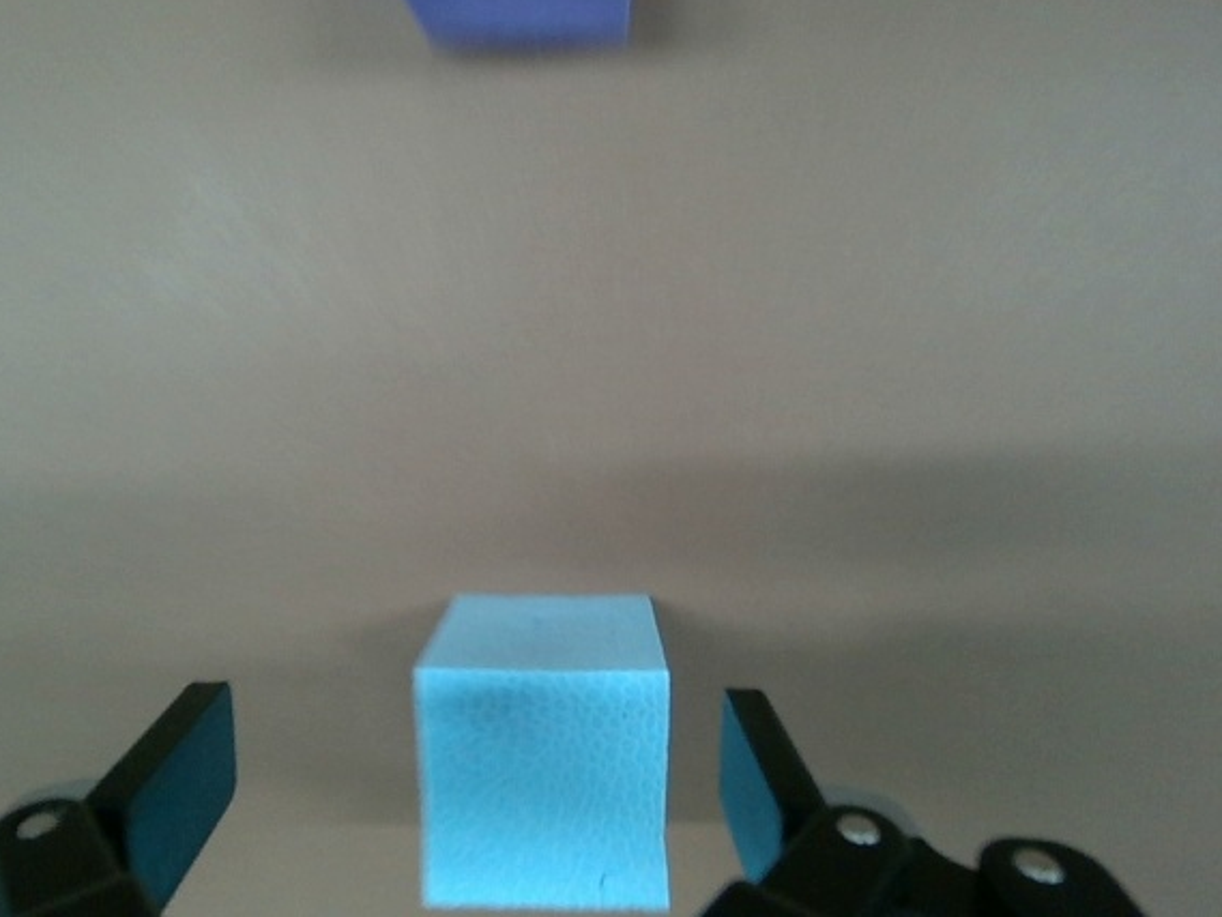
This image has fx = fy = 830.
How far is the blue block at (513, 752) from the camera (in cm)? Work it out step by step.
Real size ≈ 5.8 cm
Opposite edges: (417, 752), (668, 752)
Apparent size = 668 − 417 = 251 px
Depth = focal length × real size / apparent size = 830 × 5.8 / 251 = 19.2 cm
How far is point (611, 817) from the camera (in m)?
0.190
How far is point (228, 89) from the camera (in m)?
0.252
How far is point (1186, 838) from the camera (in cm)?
24.8
